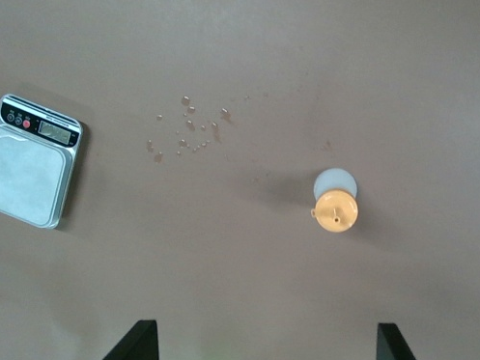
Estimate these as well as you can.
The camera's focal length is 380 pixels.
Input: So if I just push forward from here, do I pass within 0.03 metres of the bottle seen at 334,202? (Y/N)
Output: N
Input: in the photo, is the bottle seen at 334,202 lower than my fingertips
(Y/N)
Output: N.
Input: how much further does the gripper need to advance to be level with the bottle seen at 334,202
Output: Still 29.8 centimetres.
